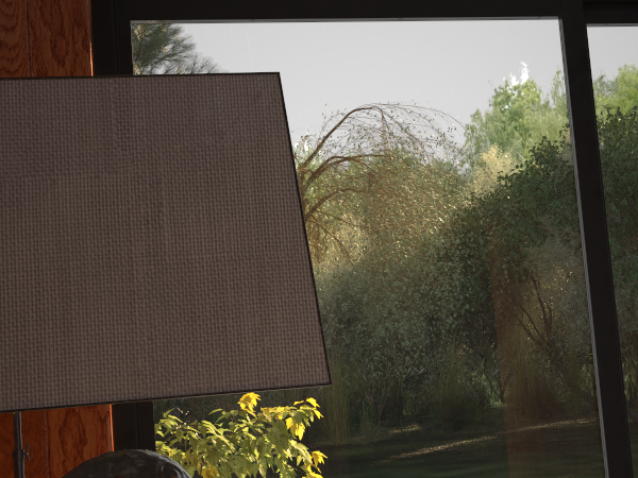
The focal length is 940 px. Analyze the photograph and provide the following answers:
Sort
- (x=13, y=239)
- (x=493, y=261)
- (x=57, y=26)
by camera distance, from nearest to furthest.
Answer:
(x=13, y=239)
(x=57, y=26)
(x=493, y=261)

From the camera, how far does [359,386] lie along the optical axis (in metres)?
2.01

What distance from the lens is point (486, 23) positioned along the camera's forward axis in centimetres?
217

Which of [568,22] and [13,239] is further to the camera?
[568,22]

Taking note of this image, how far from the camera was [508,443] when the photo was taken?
6.69 feet

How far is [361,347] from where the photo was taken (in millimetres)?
2025

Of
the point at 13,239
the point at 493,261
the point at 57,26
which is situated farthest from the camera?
the point at 493,261

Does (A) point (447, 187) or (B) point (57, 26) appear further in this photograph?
(A) point (447, 187)

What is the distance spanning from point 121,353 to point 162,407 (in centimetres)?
123

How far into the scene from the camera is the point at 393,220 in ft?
6.81

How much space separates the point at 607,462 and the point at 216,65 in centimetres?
123

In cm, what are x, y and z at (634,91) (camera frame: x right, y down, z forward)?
(76, -35, 225)

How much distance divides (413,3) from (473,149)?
1.17 ft

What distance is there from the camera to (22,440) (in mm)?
1829

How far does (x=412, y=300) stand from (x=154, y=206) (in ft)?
4.32

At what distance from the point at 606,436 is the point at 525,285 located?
383 millimetres

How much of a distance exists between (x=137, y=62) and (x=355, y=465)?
977 mm

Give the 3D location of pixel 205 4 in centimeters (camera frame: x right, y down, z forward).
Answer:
(-24, -51, 208)

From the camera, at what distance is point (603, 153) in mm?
2213

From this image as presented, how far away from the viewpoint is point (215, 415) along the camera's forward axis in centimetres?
196

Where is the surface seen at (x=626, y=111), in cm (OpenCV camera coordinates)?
(74, -31, 224)

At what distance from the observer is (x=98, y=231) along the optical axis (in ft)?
2.57
